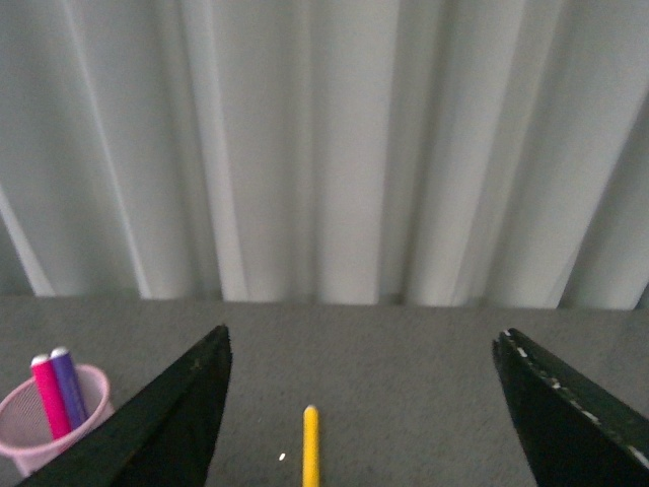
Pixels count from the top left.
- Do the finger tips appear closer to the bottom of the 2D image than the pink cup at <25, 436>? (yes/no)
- no
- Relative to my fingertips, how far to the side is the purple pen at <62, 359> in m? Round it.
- 0.25 m to the left
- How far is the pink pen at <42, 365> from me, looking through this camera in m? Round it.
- 0.36 m
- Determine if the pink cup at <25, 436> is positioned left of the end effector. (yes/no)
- yes
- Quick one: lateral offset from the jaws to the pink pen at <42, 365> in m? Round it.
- 0.27 m to the left
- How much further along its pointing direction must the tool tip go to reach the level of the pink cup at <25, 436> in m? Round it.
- 0.14 m
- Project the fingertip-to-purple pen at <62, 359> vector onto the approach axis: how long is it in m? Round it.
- 0.19 m
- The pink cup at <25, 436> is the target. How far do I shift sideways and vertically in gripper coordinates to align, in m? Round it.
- 0.27 m to the left and 0.25 m down
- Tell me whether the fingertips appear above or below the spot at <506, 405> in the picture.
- above
